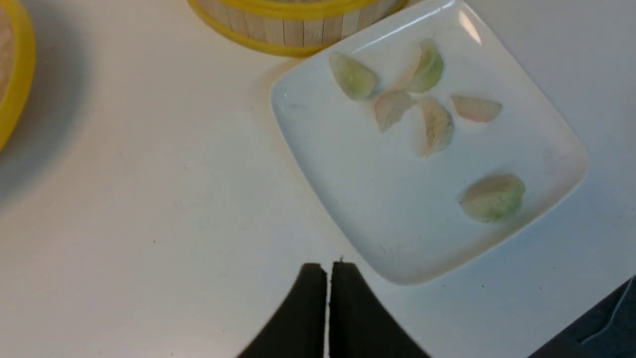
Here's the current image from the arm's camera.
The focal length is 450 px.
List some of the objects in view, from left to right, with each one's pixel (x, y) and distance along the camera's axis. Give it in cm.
- yellow wooden basket: [17, 50]; 34.0 cm
- yellow wooden basket: [292, 28]; 40.8 cm
- green fruit wedge: [357, 81]; 42.3 cm
- white square plate: [400, 210]; 40.5 cm
- green fruit wedge: [428, 73]; 42.9 cm
- green fruit wedge: [497, 198]; 39.3 cm

